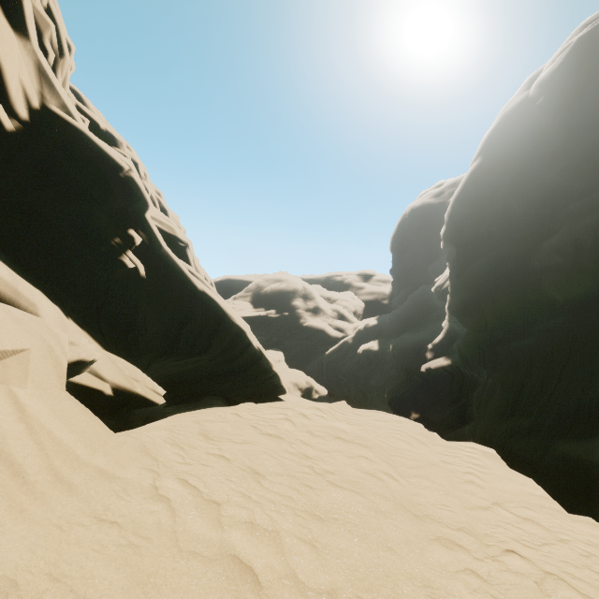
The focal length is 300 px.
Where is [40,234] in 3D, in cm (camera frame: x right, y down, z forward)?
(-747, -188, 864)

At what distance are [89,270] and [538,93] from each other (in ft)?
103

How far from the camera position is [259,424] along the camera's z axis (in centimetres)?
651

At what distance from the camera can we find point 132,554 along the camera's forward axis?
2727mm

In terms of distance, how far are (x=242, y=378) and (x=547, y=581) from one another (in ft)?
49.7

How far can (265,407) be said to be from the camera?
26.0 feet

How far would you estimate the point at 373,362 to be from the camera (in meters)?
55.8

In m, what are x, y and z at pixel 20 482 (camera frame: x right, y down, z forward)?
(-2.79, 1.83, 2.99)

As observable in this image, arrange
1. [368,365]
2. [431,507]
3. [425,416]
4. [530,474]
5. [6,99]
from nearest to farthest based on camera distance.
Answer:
1. [431,507]
2. [6,99]
3. [530,474]
4. [425,416]
5. [368,365]

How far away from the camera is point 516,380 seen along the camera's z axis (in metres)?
21.7

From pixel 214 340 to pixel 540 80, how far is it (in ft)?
97.7

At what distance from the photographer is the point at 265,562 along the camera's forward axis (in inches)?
120

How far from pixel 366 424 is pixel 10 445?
22.5ft

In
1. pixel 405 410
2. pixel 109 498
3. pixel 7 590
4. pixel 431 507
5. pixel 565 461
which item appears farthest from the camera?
pixel 405 410

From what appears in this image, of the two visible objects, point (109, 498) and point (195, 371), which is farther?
point (195, 371)

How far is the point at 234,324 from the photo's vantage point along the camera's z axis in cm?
1538

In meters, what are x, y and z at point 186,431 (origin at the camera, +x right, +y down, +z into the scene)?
(-1.94, 2.28, 5.16)

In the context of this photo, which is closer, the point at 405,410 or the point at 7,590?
the point at 7,590

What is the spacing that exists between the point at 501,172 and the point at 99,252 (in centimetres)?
2973

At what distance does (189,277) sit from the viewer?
534 inches

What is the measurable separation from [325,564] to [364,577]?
16.8 inches

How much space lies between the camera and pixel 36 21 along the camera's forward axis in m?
10.3

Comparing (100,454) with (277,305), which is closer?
(100,454)
